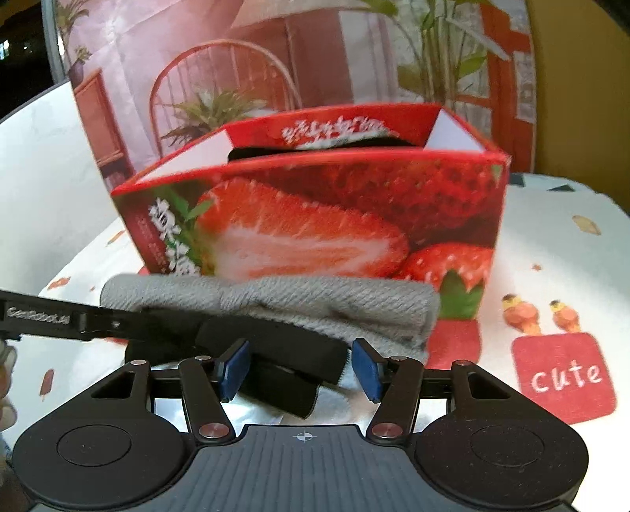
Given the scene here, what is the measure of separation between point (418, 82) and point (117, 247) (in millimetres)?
624

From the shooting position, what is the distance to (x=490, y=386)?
0.069m

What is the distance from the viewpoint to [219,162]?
36.2cm

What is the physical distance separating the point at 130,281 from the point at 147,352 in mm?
89

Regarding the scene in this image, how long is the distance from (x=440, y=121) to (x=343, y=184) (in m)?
0.215

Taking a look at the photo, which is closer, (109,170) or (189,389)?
(189,389)

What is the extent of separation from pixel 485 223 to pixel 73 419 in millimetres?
201

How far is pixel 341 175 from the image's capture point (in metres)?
0.157

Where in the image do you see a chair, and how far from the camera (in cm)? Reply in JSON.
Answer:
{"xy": [236, 79], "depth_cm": 51.9}

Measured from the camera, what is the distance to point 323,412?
17.2cm

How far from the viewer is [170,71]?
0.526 metres

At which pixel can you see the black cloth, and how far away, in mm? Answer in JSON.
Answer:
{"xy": [284, 355], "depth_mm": 164}

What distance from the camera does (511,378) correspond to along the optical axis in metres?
0.153

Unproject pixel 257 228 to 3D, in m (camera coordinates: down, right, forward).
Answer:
(-0.033, -0.030, 0.198)

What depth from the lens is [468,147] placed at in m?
0.178

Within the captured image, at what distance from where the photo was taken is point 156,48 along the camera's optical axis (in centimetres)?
48.4

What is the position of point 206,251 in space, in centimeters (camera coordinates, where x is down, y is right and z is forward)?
(-2.0, -7.6, 22.6)

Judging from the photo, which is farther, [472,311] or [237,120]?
[237,120]

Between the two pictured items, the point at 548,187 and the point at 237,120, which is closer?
the point at 548,187
